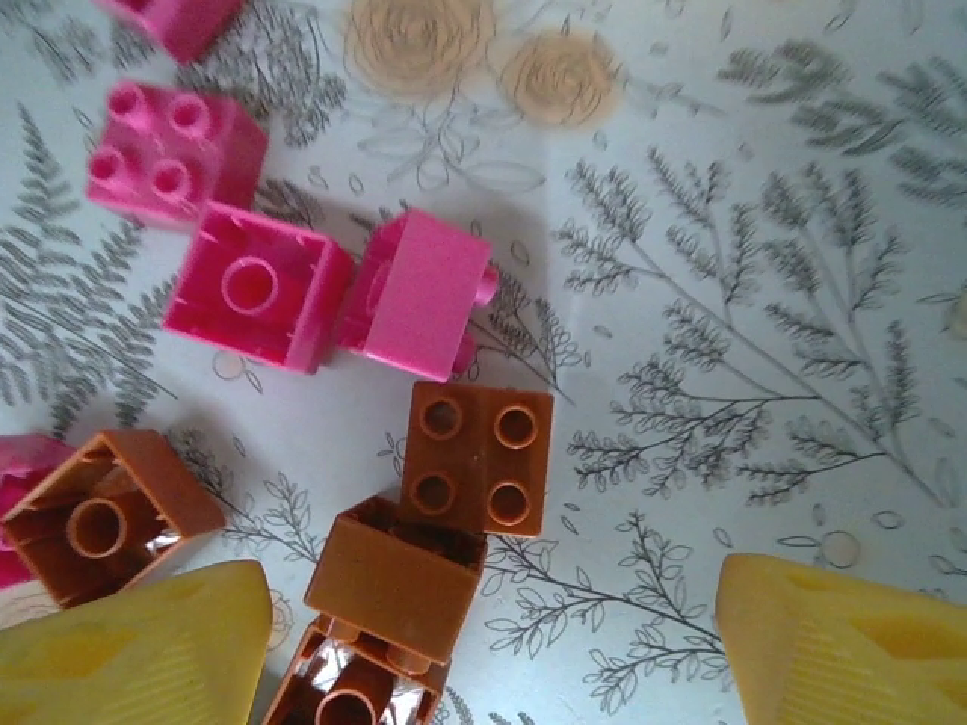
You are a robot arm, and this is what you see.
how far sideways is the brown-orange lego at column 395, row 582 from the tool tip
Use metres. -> Just about 0.019 meters left.
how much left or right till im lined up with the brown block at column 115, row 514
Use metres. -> Best guess: 0.088 meters left.
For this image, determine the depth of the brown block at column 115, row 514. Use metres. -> Approximately 0.136 meters.
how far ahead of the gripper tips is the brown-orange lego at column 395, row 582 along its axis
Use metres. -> 0.016 meters ahead.
